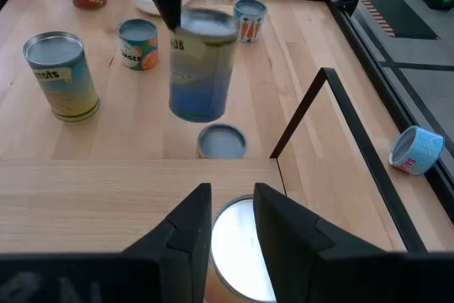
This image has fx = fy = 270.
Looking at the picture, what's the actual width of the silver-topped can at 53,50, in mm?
62 millimetres.

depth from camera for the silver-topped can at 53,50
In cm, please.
32.8 centimetres.

